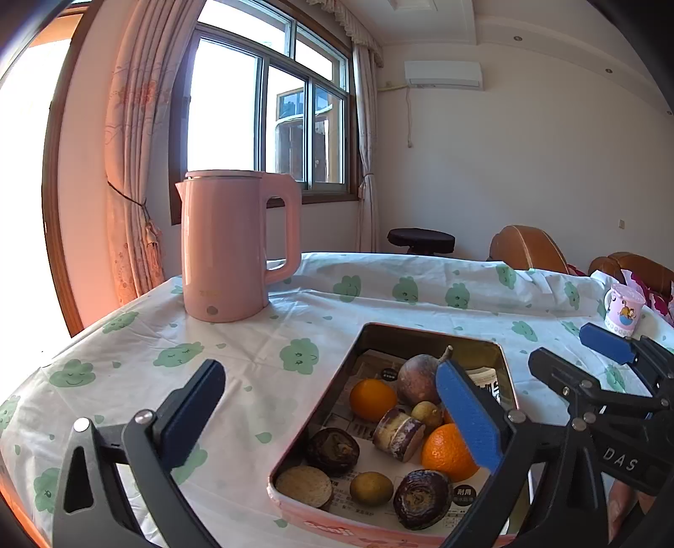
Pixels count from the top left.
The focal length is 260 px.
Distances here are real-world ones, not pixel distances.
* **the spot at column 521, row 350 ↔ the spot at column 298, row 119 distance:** 193.4 cm
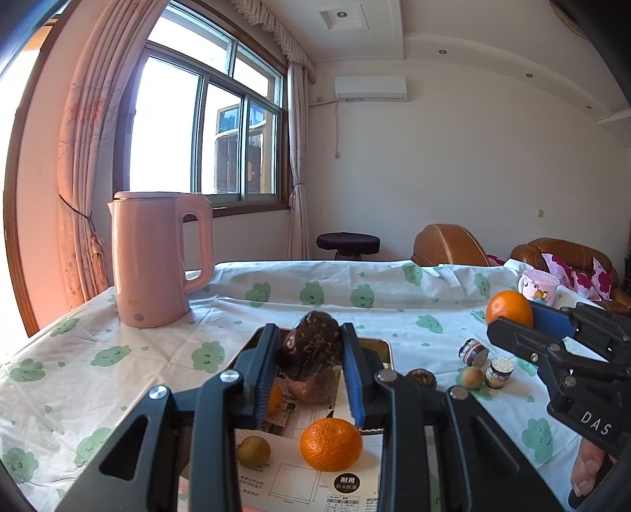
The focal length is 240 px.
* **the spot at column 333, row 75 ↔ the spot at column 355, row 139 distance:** 92.6 cm
